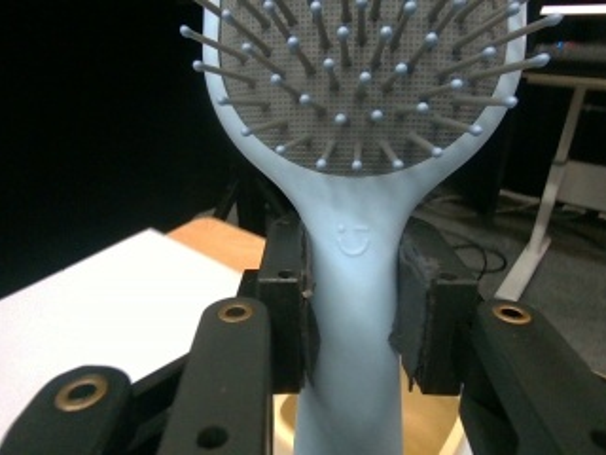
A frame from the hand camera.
Compute the depth of pixel <95, 330> in camera coordinates. Round it.
0.41 m

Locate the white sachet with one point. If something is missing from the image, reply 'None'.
None

